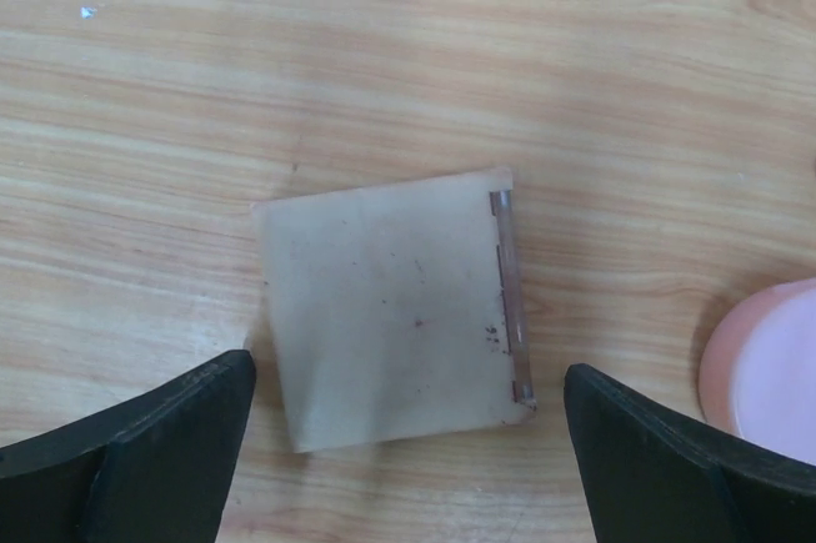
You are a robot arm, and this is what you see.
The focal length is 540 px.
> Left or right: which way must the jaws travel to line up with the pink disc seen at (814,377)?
right
